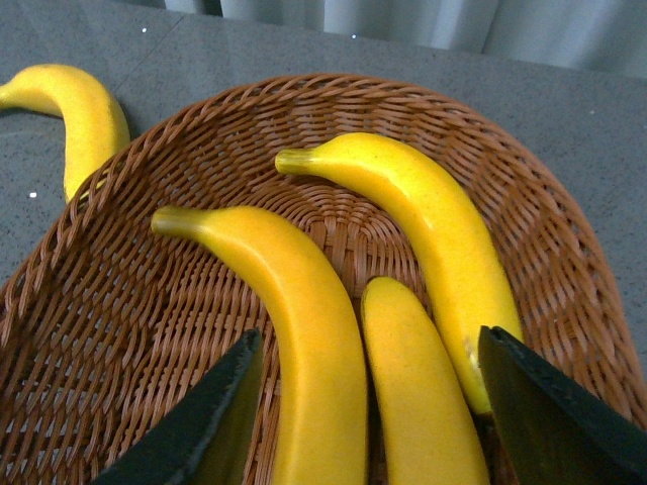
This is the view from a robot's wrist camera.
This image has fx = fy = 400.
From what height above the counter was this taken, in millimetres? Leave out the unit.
213

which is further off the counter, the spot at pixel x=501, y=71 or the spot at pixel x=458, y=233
spot at pixel x=458, y=233

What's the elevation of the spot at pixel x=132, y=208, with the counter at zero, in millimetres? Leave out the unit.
46

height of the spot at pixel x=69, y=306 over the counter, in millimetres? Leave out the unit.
43

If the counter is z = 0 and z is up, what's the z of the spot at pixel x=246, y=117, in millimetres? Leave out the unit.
55

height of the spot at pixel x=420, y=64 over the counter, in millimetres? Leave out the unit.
0

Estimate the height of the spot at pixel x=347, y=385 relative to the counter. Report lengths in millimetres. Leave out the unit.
44

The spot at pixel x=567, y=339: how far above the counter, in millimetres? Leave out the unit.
47

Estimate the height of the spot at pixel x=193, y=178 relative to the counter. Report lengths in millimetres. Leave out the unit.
35

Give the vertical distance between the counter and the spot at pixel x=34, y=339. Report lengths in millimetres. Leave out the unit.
51

